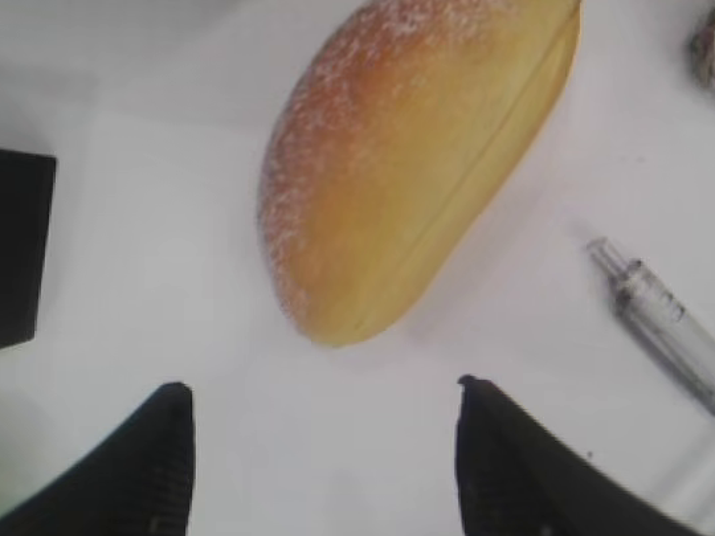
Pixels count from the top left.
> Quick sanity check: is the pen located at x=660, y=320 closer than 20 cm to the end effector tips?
Yes
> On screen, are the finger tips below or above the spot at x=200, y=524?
Above
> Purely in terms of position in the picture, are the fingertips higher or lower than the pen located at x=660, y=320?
Lower
